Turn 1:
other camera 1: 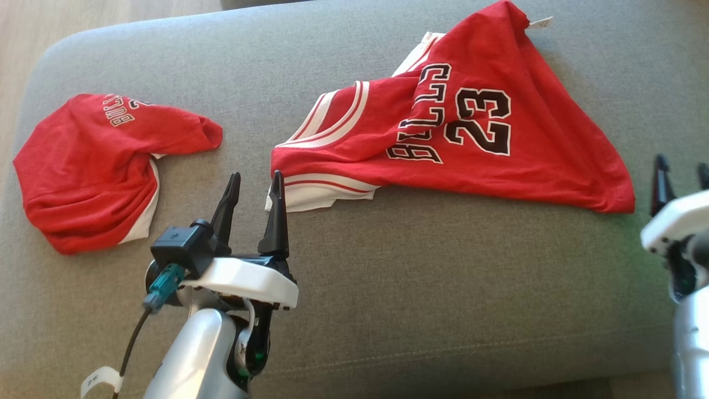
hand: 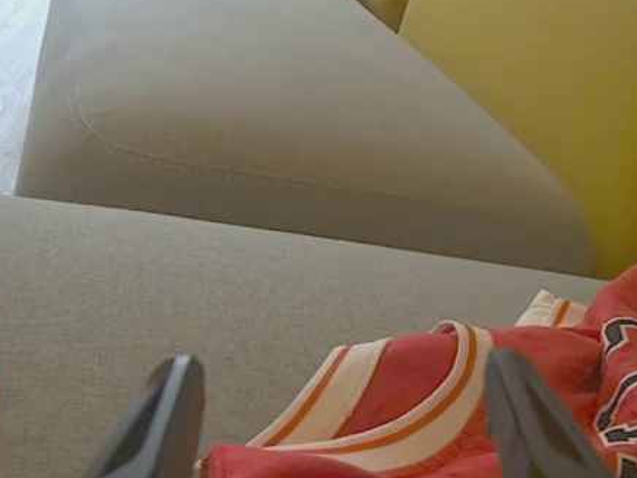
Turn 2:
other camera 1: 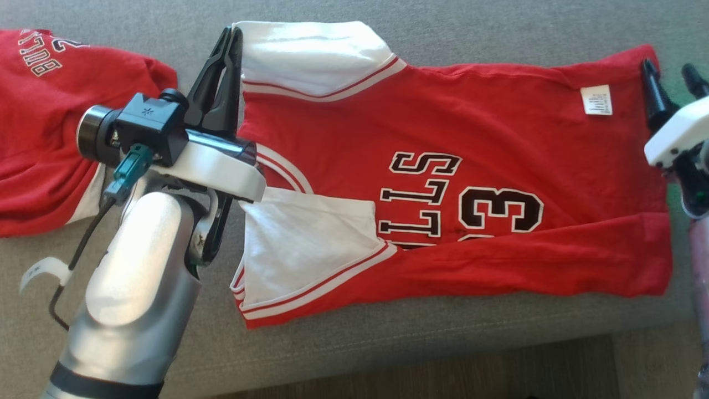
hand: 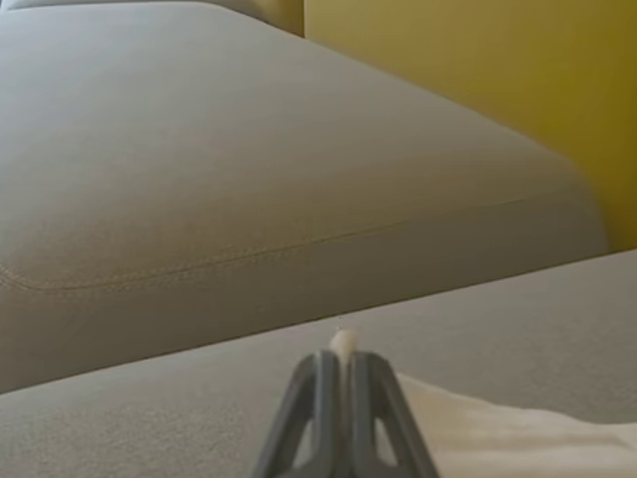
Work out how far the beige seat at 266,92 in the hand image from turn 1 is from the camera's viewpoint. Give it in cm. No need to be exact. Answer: 70
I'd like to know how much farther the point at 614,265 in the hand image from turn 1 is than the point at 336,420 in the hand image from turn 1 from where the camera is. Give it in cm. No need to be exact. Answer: 50
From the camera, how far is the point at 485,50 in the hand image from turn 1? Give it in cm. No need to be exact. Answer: 117
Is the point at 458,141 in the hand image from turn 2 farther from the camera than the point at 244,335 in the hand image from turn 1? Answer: Yep
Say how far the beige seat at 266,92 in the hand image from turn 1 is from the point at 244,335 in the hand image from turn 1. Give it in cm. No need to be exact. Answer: 42
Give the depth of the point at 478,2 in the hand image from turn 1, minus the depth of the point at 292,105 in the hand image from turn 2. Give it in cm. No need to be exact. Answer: 48
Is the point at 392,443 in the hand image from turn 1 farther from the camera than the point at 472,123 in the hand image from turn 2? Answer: Nope
